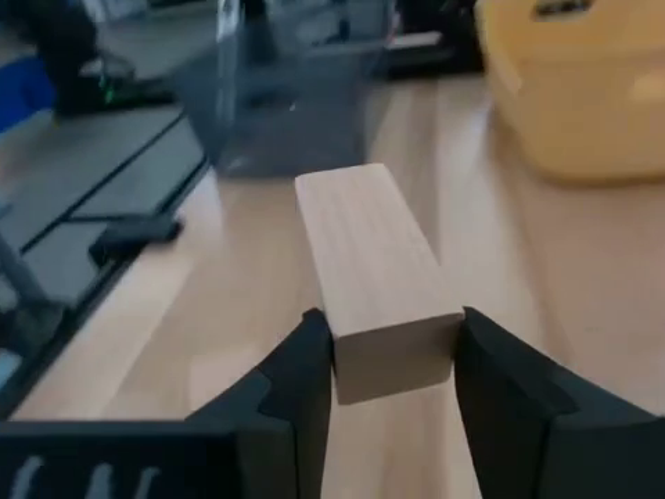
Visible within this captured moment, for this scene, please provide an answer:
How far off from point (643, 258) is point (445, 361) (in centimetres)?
15.8

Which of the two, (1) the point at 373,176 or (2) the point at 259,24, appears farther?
(2) the point at 259,24

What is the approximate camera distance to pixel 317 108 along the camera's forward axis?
0.945 ft

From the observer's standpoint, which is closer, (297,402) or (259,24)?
(297,402)

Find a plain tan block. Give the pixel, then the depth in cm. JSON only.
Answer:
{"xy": [374, 270], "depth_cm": 10.6}

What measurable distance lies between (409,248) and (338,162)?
0.694 feet

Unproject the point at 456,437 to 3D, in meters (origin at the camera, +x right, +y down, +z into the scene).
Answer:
(0.043, 0.065, 0.153)

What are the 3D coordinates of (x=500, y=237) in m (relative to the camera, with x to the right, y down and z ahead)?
(0.089, -0.006, 0.236)

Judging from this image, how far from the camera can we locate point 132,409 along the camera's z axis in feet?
0.612

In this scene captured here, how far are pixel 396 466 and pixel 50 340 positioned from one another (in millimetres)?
185

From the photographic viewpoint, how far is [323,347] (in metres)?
0.086

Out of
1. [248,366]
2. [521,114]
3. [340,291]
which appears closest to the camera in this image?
[340,291]

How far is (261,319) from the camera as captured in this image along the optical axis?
0.217 meters

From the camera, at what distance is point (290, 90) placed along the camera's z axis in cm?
28.2

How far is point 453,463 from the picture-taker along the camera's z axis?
0.479 feet

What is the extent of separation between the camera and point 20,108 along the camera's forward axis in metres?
2.683

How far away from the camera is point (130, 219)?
11.88 inches

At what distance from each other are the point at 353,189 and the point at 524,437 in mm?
83
